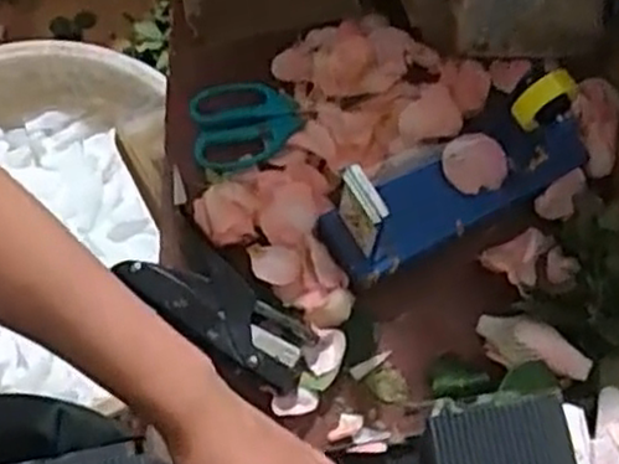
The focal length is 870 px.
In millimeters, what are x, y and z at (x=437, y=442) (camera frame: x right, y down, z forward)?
(66, 109, 451)

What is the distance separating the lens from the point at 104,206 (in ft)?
4.10

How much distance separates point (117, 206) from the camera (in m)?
1.26

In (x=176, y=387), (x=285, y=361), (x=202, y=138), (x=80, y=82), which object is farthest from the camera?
(x=80, y=82)

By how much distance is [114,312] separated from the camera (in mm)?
487

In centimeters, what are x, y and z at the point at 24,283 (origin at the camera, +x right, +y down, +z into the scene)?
(-15.2, 2.8, 46.6)

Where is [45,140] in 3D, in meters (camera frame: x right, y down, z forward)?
(-0.393, -0.136, 1.297)

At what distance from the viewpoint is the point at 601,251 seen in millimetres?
642

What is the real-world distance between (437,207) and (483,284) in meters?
0.07

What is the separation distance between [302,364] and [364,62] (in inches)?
9.67

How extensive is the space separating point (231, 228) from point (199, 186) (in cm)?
5.3

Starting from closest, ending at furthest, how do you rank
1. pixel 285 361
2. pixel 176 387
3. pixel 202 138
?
pixel 176 387 → pixel 285 361 → pixel 202 138

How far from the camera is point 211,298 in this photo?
0.63m

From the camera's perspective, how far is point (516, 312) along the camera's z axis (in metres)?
0.63

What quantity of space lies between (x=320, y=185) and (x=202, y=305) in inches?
5.11

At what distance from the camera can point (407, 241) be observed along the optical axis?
63.5 centimetres

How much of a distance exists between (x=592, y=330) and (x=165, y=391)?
307mm

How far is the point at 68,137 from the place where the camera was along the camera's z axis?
1301mm

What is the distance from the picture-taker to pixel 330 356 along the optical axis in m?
0.63

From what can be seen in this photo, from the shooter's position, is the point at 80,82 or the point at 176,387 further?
the point at 80,82

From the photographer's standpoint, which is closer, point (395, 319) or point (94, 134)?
point (395, 319)

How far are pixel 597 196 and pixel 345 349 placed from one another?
22.0cm
